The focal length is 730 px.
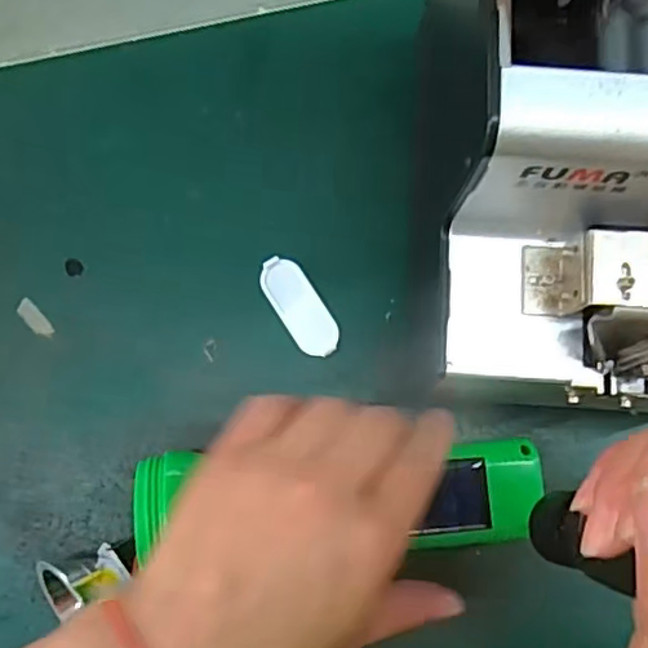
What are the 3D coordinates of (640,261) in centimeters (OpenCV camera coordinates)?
(10.5, -2.1, 24.2)

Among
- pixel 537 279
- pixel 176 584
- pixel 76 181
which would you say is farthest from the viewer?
pixel 76 181

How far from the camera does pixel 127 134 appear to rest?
14.27 inches

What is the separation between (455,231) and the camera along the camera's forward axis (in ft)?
0.87

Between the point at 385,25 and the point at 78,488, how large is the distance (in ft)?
0.88

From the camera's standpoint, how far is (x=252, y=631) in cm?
21.1

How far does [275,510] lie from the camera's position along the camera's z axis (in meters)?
0.22

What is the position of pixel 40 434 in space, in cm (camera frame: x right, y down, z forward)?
(-12.8, 5.0, 32.4)

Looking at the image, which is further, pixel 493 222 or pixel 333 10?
pixel 333 10

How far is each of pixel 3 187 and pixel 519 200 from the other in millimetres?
241

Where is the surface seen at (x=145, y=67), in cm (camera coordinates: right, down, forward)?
(-9.1, -13.0, 37.3)

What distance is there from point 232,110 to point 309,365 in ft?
0.45

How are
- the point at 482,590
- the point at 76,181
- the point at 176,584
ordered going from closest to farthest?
the point at 176,584, the point at 482,590, the point at 76,181

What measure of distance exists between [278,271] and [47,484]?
5.59 inches

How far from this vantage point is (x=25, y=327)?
33.4 centimetres

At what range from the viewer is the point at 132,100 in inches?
14.48

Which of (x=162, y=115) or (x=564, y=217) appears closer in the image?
(x=564, y=217)

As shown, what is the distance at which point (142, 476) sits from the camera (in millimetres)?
277

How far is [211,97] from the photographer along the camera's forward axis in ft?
1.21

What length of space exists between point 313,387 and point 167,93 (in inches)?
6.58

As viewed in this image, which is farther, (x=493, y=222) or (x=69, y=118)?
(x=69, y=118)

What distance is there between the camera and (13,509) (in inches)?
12.46

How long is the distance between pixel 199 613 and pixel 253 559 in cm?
2.2
